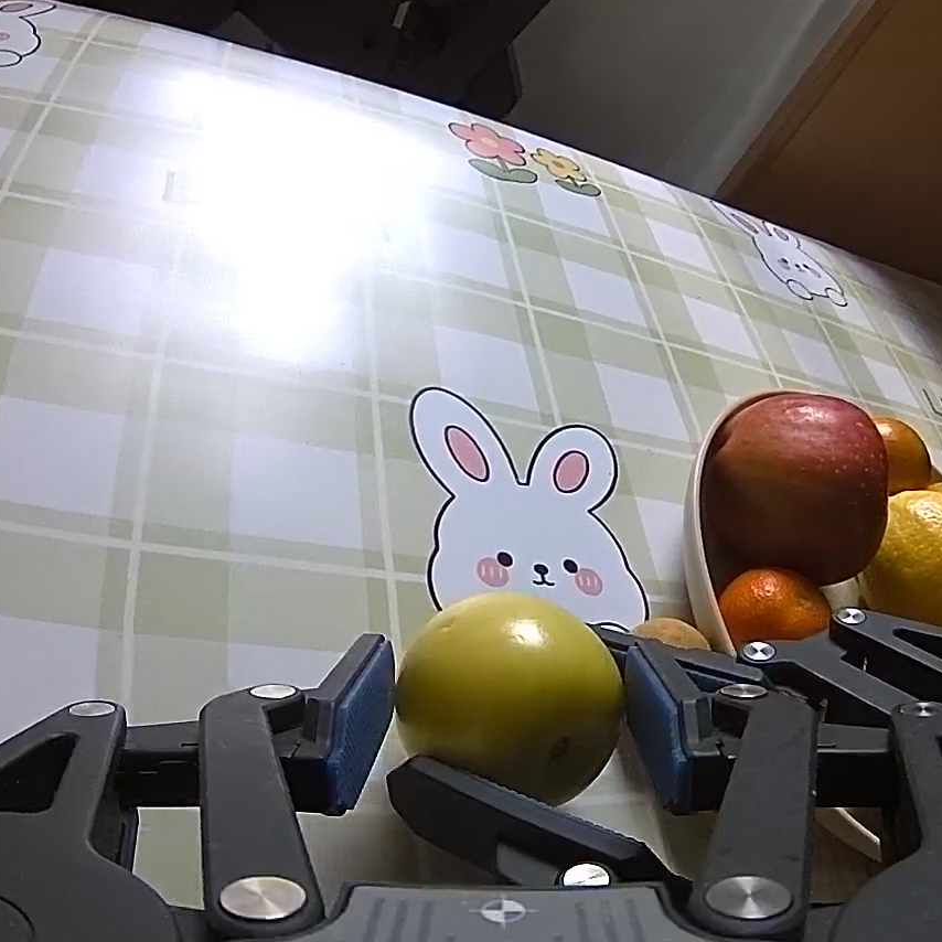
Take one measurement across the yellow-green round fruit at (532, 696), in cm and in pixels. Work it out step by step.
Real span ≈ 4.3 cm
Endpoints: (405, 654), (620, 726)
Span in the image = √((620 − 405)² + (726 − 654)²) = 227 px
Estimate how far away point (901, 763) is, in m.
0.083
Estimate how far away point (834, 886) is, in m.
0.207
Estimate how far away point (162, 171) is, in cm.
26.8
